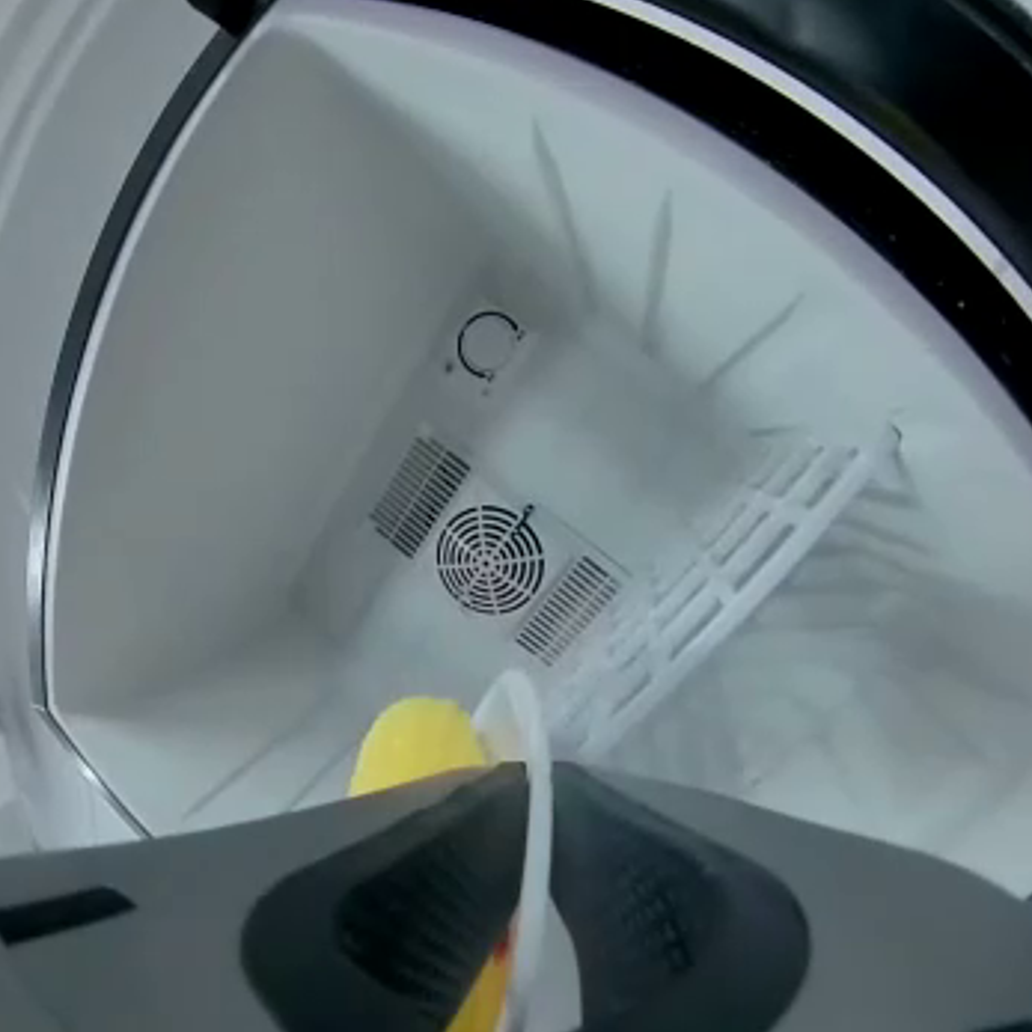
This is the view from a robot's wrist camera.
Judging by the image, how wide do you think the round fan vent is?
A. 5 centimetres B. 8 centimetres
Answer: B. 8 centimetres
